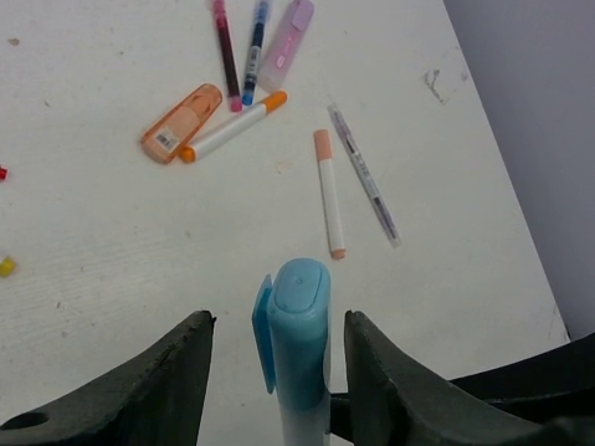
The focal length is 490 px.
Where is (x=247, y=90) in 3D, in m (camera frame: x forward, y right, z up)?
(0.428, -0.043, 0.115)

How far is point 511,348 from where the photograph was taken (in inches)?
21.25

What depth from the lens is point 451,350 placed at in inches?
19.11

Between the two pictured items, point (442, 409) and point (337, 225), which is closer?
point (442, 409)

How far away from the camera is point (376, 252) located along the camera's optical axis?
0.466 m

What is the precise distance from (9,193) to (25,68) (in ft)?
0.296

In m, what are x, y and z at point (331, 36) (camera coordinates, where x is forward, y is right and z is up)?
(0.513, 0.035, 0.195)

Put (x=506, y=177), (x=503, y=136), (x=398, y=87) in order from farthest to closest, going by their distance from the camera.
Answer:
1. (x=503, y=136)
2. (x=506, y=177)
3. (x=398, y=87)

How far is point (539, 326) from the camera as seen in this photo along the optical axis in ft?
1.911

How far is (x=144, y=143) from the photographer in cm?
35.8

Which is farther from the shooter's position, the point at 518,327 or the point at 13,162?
the point at 518,327

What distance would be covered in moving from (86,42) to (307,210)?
8.51 inches

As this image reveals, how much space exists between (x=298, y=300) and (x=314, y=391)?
0.032m

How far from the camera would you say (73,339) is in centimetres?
30.4

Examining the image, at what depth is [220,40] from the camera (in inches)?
16.90

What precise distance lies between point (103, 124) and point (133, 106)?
2.9 cm

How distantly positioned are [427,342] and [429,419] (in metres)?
0.423

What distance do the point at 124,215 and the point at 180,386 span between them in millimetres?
260

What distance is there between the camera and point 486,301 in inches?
21.18

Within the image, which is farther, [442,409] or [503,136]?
[503,136]

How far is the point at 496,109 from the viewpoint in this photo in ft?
2.247

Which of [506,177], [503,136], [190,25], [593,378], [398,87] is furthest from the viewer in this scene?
[503,136]

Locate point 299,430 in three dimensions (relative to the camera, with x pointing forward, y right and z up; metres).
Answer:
(0.142, 0.001, -0.062)
